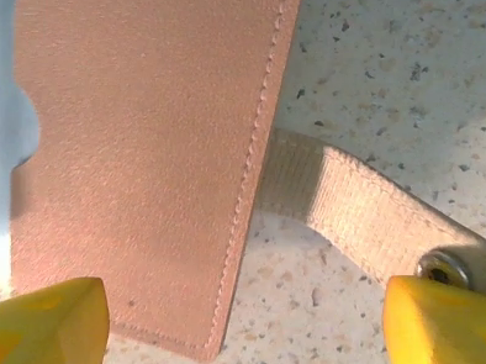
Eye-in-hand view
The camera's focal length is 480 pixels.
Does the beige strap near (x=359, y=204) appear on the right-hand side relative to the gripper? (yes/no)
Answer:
yes
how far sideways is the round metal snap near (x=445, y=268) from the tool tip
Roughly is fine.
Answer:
right: 3 centimeters
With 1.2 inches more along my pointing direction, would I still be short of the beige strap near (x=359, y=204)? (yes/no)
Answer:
no
